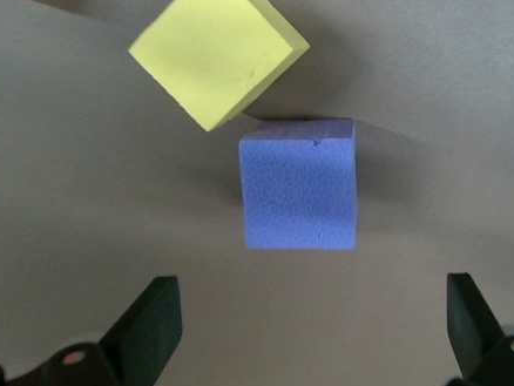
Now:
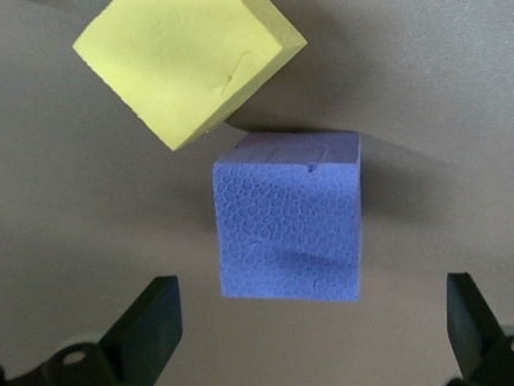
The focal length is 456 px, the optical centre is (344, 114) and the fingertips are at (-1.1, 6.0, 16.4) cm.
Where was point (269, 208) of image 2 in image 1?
[283, 175]
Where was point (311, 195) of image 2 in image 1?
[317, 164]
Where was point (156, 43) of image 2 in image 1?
[194, 47]
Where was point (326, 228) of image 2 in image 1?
[328, 190]
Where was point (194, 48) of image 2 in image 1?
[224, 51]
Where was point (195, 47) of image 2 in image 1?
[225, 50]
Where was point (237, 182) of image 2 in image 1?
[258, 155]
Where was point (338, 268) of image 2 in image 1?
[338, 221]
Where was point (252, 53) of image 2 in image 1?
[269, 54]
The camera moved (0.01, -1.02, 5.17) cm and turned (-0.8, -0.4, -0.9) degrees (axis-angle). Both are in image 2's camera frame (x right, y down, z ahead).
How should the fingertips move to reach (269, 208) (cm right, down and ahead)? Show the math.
Same point in image 1: (283, 175)
Lens distortion: small
With the camera's turn undone = (283, 175) rotated by (0.8, 0.4, 0.9) degrees = (285, 168)
Shift in y = 168 - 208 = -40 px
Pixels from centre = 168 - 114 = 54 px
Depth = (focal length · move down - pixels from centre · move ahead) / shift = (456 · (-1.02) - 54 · 5.17) / (-40) = (-465.12 - 279.18) / (-40) = -744.3 / (-40) = 18.6 cm
Right of the camera = (x - centre x) · depth / focal length = (269 - 344) · 18.6 / 456 = -3.1 cm
Down from the camera = (y - centre y) · depth / focal length = (208 - 114) · 18.6 / 456 = 3.8 cm
Offset = (right, down, depth) - fingertips = (-3.1, 3.8, 18.6) - (-1.1, 6.0, 16.4) = (-2.0, -2.2, 2.2) cm
Between the fingers? no
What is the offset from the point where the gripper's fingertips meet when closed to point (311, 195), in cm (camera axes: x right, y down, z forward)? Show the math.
Same point in image 1: (317, 164)
Lens distortion: small
With the camera's turn undone = (317, 164) rotated by (0.8, 0.4, 0.9) degrees = (319, 157)
Shift in y = 157 - 195 = -38 px
Pixels from centre = 157 - 114 = 43 px
Depth = (focal length · move down - pixels from centre · move ahead) / shift = (456 · (-1.02) - 43 · 5.17) / (-38) = (-465.12 - 222.31) / (-38) = -687.43 / (-38) = 18.1 cm
Right of the camera = (x - centre x) · depth / focal length = (311 - 344) · 18.1 / 456 = -1.3 cm
Down from the camera = (y - centre y) · depth / focal length = (195 - 114) · 18.1 / 456 = 3.2 cm
Offset = (right, down, depth) - fingertips = (-1.3, 3.2, 18.1) - (-1.1, 6.0, 16.4) = (-0.2, -2.8, 1.7) cm
Between the fingers? no
